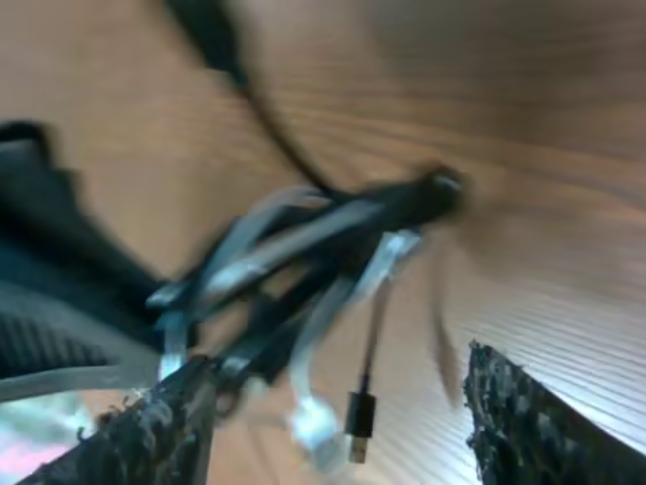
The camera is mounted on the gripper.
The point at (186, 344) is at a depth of 12.1 centimeters.
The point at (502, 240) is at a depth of 22.5 centimeters.
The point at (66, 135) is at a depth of 85.9 centimeters.
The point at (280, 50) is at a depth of 39.0 centimeters.
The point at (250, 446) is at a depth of 38.0 centimeters.
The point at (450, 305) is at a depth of 24.4 centimeters.
